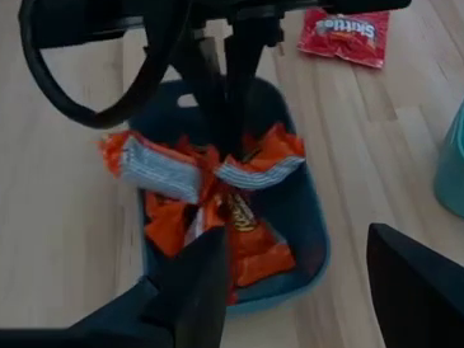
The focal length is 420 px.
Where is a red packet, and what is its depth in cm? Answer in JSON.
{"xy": [348, 34], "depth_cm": 38.6}
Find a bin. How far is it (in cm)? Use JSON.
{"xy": [303, 215], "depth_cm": 25.1}
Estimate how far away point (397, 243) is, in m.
0.09
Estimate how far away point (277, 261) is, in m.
0.26
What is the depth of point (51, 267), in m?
0.27
